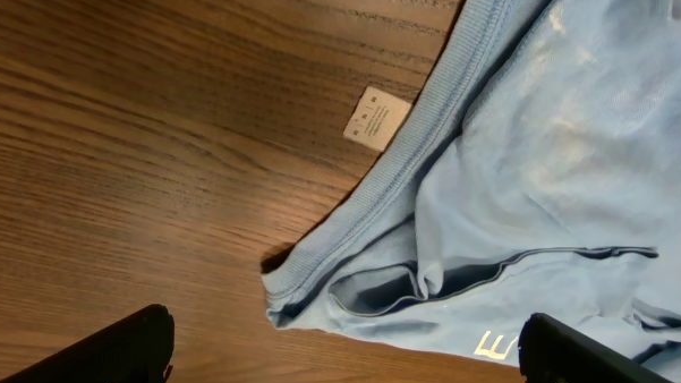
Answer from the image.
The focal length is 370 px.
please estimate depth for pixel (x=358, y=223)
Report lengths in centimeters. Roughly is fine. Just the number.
20

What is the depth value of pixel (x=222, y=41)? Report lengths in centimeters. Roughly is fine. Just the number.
14

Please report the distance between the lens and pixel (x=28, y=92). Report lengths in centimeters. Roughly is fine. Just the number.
15

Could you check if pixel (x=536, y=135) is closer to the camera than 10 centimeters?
nope

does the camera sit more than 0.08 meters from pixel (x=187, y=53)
yep

